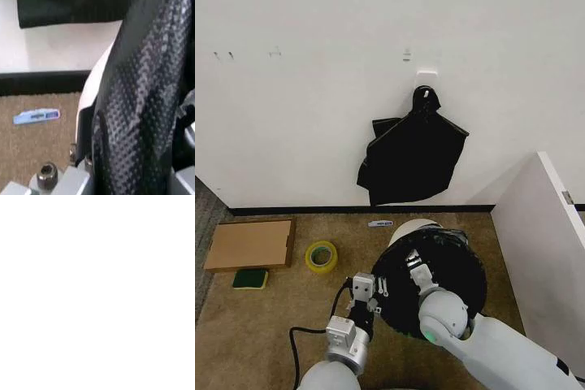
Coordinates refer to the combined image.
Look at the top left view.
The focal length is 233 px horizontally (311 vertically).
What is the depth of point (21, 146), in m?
0.510
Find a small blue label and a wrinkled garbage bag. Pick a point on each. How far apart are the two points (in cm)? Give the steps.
Small blue label: pixel (37, 117), depth: about 55.5 cm
Wrinkled garbage bag: pixel (144, 121), depth: about 7.7 cm
Gap across the image: about 15.1 cm
Depth gap = 55.5 - 7.7 = 47.8 cm
Straight-line distance = sqrt(gap across the image^2 + depth gap^2) = sqrt(15.1^2 + 47.8^2) = 50.1 cm
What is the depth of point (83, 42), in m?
0.548
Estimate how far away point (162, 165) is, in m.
0.082
